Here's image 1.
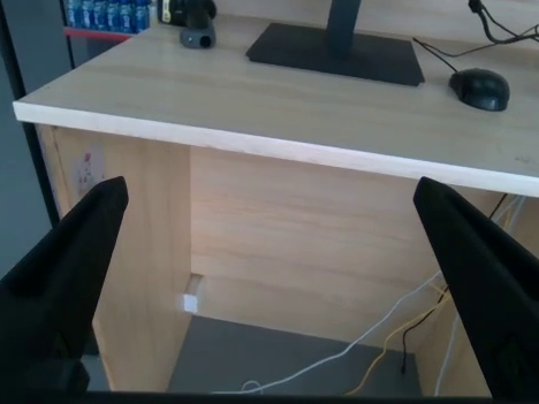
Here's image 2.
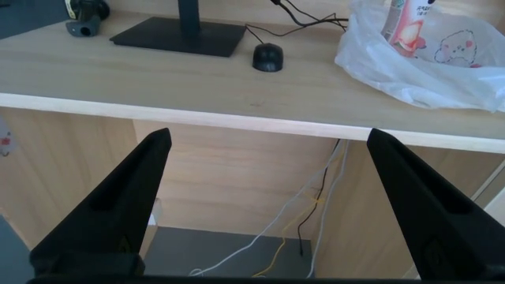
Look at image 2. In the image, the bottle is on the right.
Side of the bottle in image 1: left.
